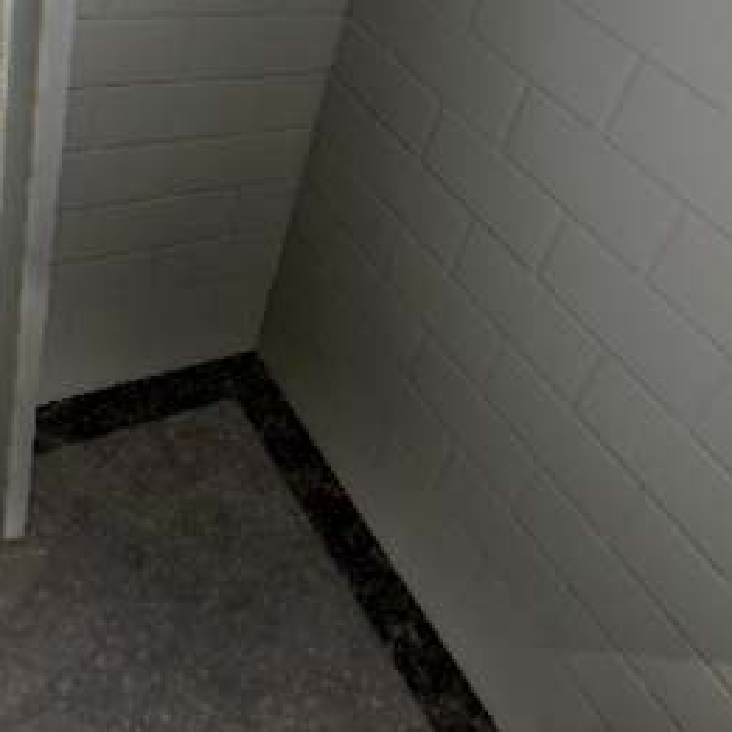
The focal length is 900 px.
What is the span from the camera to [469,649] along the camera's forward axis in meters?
2.30

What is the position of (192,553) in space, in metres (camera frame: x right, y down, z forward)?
(-0.43, 0.43, 2.35)

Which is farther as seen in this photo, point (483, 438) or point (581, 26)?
point (483, 438)

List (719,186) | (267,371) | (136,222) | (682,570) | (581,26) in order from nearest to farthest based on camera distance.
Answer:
(719,186)
(581,26)
(682,570)
(136,222)
(267,371)

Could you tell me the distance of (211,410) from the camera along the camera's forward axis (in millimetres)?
2666

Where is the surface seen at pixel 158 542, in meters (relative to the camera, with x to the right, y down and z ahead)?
(-0.51, 0.41, 2.35)

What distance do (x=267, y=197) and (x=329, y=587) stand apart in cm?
100

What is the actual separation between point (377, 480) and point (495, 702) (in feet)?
1.85

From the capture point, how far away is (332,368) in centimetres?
251

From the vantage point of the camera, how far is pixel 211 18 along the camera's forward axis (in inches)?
73.7

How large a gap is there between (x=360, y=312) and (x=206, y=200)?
0.49 metres

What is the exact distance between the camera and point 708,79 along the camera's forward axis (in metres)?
1.36

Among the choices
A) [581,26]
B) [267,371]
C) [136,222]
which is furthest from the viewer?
[267,371]

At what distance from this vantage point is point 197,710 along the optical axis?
2.11m

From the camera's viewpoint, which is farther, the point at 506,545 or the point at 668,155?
the point at 506,545

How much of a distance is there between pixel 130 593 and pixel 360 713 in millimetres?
588

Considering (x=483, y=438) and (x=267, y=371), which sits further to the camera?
(x=267, y=371)

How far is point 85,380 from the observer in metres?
2.54

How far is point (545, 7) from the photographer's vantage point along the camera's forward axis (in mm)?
1575

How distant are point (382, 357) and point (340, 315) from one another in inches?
7.6

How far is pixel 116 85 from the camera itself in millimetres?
1875

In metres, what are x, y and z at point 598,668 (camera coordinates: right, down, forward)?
(0.46, 0.57, 1.94)

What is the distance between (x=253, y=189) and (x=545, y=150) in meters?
0.93
